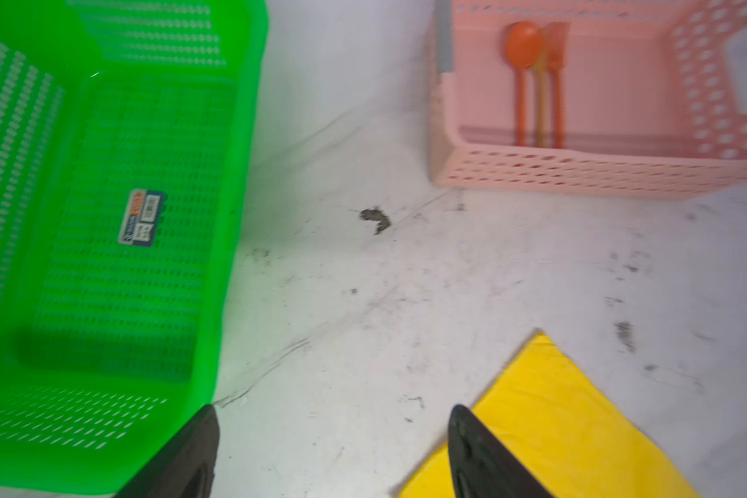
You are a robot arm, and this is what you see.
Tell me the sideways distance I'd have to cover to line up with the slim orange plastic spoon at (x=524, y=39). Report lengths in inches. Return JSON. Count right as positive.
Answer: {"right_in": 8.3}
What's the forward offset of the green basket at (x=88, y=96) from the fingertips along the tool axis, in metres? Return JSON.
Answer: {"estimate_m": 0.313}
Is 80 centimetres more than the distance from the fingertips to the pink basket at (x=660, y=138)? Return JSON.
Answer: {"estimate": true}
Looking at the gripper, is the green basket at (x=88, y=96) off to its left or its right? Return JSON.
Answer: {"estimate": "left"}
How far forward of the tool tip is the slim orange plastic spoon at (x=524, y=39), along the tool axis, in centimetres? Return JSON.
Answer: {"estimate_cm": 32.2}
